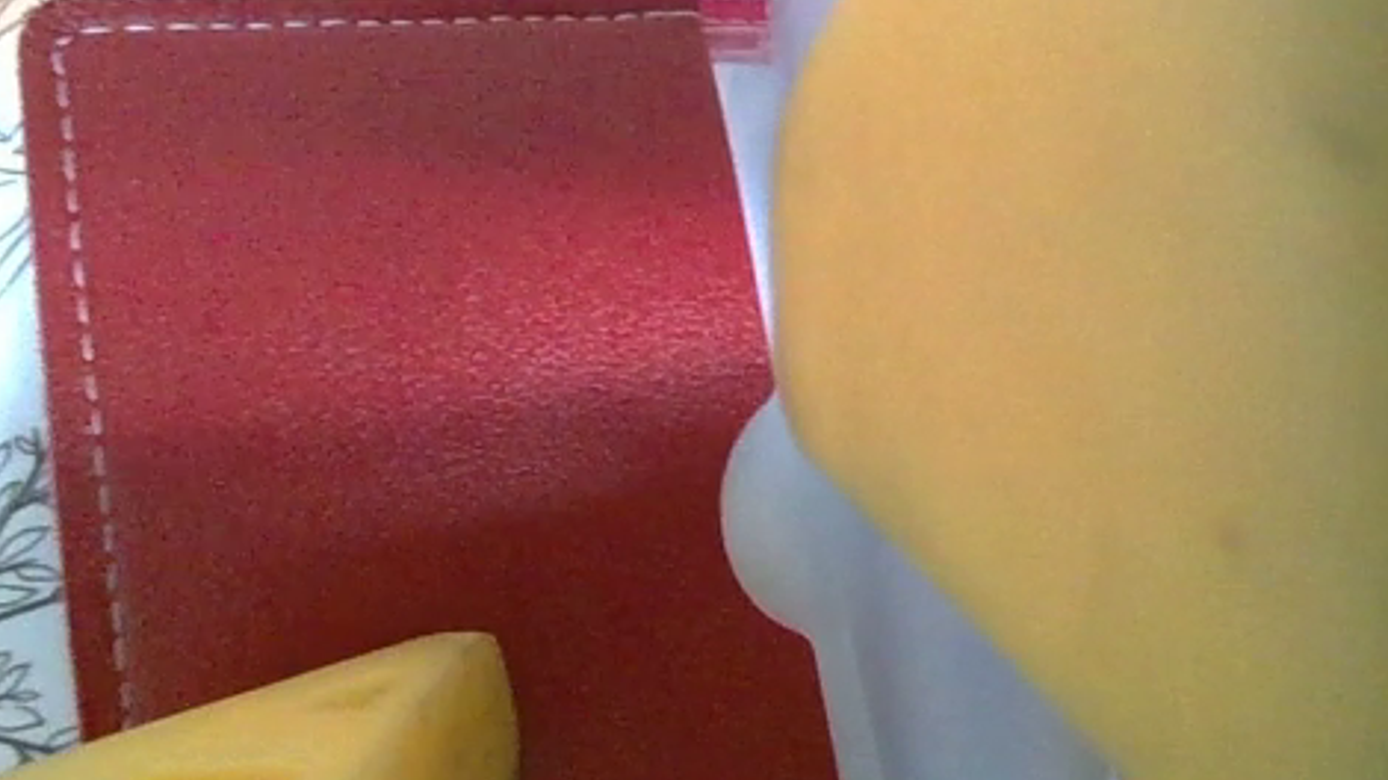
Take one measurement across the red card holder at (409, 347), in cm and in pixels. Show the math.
Actual size ≈ 5.4 cm
Edge pixels: (60, 521), (724, 454)
Size in pixels = √((724 − 60)² + (521 − 454)²) = 667 px
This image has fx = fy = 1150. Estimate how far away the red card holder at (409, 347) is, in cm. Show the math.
Depth = focal length × actual size / size in pixels = 1150 × 5.4 / 667 = 9.3 cm
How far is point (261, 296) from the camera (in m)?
0.10
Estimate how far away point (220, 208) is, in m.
0.10
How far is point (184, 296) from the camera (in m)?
0.10
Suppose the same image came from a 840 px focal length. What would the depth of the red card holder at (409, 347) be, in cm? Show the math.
Depth = focal length × actual size / size in pixels = 840 × 5.4 / 667 = 6.8 cm
